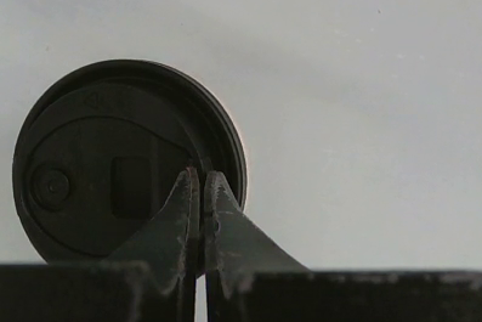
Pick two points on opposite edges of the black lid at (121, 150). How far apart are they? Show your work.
Real size: about 8.1 cm
Opposite edges: (14, 191), (225, 112)
Size in pixels = sqrt((225 - 14)^2 + (191 - 112)^2) = 225 px
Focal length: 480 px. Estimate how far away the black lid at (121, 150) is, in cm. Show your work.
Depth = focal length * real size / size in pixels = 480 * 8.1 / 225 = 17.3 cm
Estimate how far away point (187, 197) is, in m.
0.120
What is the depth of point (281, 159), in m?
0.263
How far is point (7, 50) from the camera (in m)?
0.286
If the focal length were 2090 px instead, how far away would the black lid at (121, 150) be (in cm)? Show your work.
Depth = focal length * real size / size in pixels = 2090 * 8.1 / 225 = 75.2 cm
